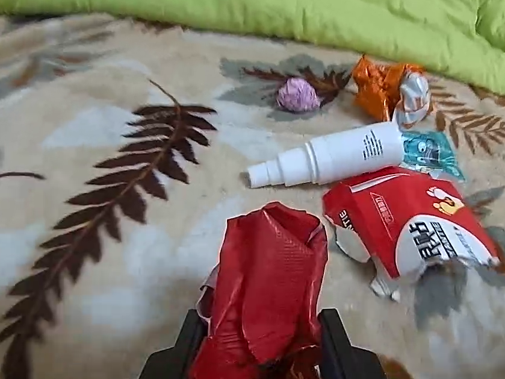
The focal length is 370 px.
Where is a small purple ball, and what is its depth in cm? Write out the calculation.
Position in the image: (299, 96)
Endpoints: (276, 95), (318, 95)
Size in pixels = 318 - 276 = 42 px
True size ≈ 3.4 cm
Depth = focal length · true size / size in pixels = 370 · 3.4 / 42 = 30.0 cm
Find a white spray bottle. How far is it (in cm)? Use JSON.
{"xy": [326, 156], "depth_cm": 21.3}
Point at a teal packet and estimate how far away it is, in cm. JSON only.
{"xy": [431, 152], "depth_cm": 25.4}
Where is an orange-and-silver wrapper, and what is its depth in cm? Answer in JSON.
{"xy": [389, 88], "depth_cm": 27.2}
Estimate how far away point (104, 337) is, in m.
0.145
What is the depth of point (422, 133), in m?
0.257
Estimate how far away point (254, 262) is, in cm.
10.4
